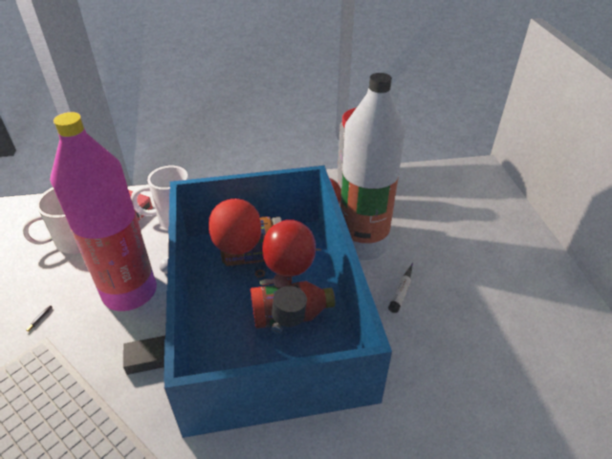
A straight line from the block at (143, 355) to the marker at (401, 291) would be 0.392 m long.
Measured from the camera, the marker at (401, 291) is 0.783 m away.
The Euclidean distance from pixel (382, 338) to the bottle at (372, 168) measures 0.256 m.
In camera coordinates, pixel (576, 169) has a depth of 0.826 m.
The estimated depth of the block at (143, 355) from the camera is 0.693 m.
